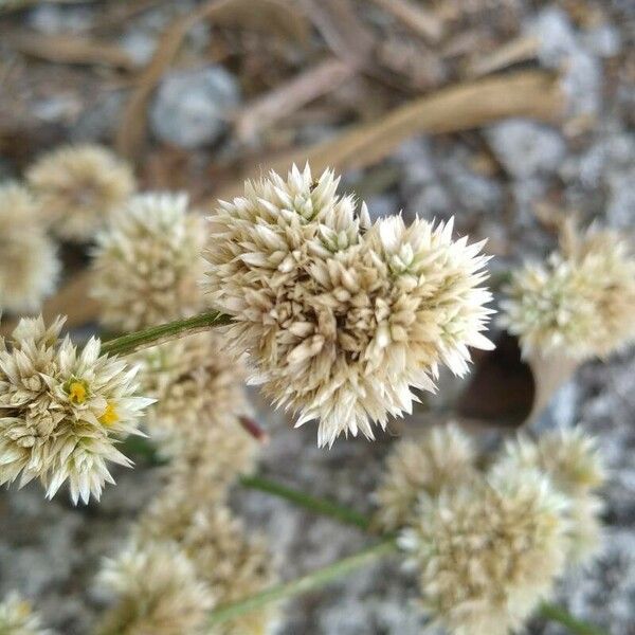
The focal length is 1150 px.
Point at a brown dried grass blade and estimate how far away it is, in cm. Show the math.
Location: (428, 119)
Edges: (221, 192), (558, 84)
Size in the image = sqrt((558 - 221)^2 + (192 - 84)^2) = 354 px
Actual size: about 6.8 cm
Depth = focal length * actual size / size in the image = 1150 * 6.8 / 354 = 22.1 cm
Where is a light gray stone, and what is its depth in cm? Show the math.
Location: (194, 107)
Edges: (155, 134), (233, 77)
Size in the image = sqrt((233 - 155)^2 + (134 - 77)^2) = 97 px
Actual size: about 1.9 cm
Depth = focal length * actual size / size in the image = 1150 * 1.9 / 97 = 22.5 cm
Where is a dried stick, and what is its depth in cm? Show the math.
Location: (291, 96)
Edges: (235, 129), (348, 64)
Size in the image = sqrt((348 - 235)^2 + (129 - 64)^2) = 130 px
Actual size: about 2.6 cm
Depth = focal length * actual size / size in the image = 1150 * 2.6 / 130 = 23.0 cm
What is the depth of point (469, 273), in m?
0.145
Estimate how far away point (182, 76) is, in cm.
23.4
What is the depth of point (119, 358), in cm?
14.9
